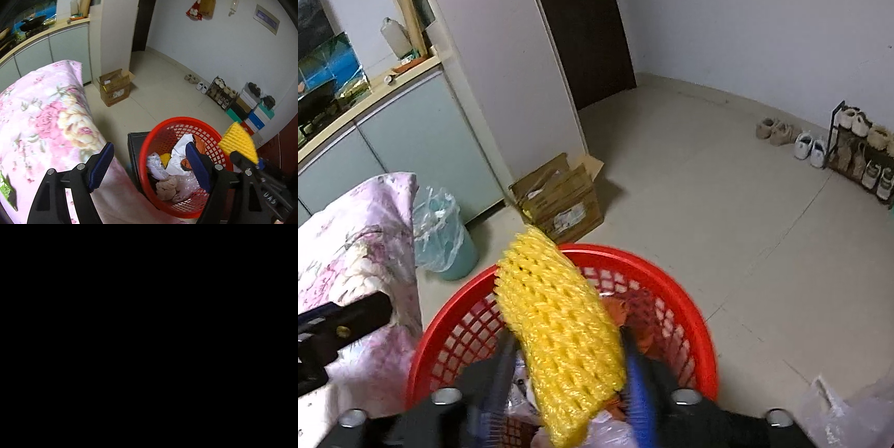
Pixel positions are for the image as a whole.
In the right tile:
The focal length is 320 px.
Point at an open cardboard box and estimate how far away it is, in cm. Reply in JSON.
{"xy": [559, 204], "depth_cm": 107.5}
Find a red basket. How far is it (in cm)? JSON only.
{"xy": [695, 335], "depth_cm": 17.1}
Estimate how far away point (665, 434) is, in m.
0.068
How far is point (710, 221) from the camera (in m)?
1.085
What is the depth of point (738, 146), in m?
1.322
